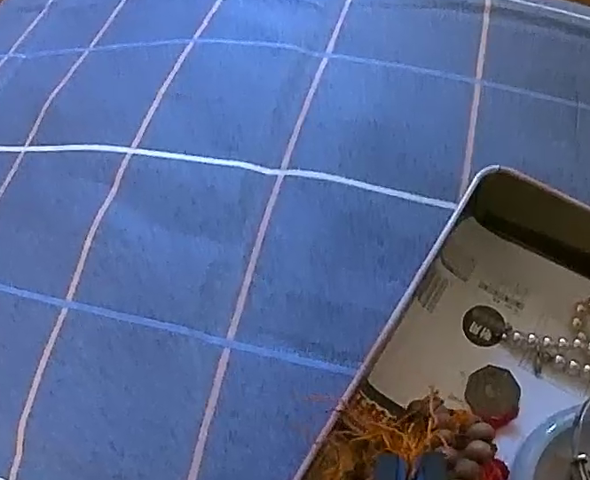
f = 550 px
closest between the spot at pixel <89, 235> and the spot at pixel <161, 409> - The spot at pixel <161, 409>.
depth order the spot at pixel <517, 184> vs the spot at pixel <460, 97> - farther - The spot at pixel <460, 97>.
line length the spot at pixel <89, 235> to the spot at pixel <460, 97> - 214 mm.
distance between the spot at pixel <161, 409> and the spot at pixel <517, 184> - 176 mm.
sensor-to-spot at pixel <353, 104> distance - 295 mm.
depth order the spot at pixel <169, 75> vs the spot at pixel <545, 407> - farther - The spot at pixel <169, 75>.
